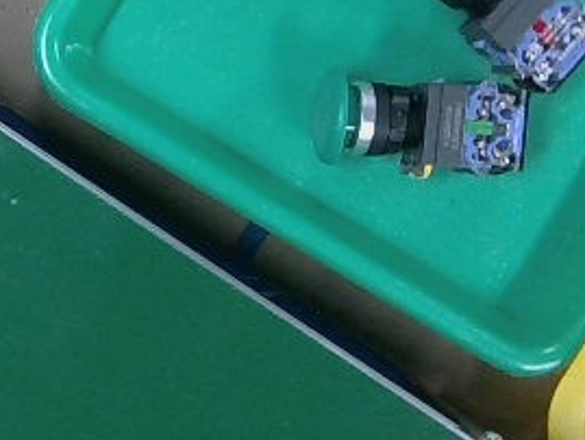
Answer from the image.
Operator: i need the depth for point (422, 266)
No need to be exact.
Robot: 43 centimeters.
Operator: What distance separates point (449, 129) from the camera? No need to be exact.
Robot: 40 centimeters.
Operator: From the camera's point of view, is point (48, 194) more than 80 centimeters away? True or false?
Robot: False.
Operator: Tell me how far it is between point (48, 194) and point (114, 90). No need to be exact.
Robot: 7 centimeters.
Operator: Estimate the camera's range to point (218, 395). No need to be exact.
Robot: 36 centimeters.
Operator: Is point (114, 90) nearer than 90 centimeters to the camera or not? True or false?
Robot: True.
